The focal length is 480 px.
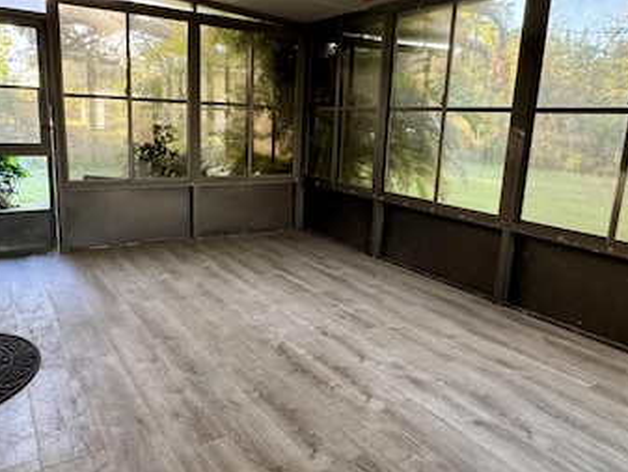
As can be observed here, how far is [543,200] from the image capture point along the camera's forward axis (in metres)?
3.58

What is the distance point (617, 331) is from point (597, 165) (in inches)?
42.2

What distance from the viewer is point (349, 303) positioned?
3693mm

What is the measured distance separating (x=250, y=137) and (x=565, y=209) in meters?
3.33

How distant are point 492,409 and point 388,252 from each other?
2.58 metres

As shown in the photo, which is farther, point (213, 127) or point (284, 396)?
point (213, 127)

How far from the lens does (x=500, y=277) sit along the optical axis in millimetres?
3832

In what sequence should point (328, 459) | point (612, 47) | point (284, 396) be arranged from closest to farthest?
1. point (328, 459)
2. point (284, 396)
3. point (612, 47)

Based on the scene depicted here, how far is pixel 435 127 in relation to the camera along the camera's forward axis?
14.1ft

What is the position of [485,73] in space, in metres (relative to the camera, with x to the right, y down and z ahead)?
(1.33, -1.28, 3.86)

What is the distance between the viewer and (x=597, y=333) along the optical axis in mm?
3349

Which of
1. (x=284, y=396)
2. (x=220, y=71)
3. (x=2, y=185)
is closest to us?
(x=284, y=396)

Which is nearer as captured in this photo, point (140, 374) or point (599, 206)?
point (140, 374)

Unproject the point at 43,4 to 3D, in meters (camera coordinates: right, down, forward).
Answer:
(-2.40, -2.04, 4.05)

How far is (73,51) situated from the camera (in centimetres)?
423

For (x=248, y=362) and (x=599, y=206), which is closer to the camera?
(x=248, y=362)

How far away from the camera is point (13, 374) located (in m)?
2.42

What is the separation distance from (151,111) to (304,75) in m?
1.91

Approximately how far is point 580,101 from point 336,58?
273 cm

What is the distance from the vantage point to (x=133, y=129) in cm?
469

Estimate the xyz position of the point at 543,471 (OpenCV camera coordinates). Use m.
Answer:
(0.91, 0.94, 2.04)

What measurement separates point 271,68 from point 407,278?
9.43 feet

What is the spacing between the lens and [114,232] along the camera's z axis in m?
4.80
